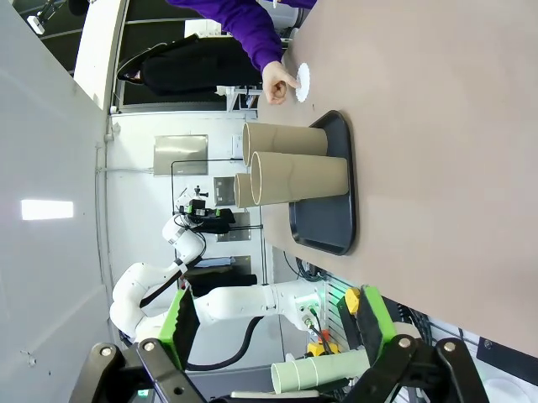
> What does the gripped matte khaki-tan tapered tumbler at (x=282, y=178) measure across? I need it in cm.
7.2
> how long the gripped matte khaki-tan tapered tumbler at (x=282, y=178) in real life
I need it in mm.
166
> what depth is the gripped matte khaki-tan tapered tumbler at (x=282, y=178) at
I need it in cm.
45.7
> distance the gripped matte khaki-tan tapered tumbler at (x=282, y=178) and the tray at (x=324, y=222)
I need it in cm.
20.1
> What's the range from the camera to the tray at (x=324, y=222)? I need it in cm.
61.9
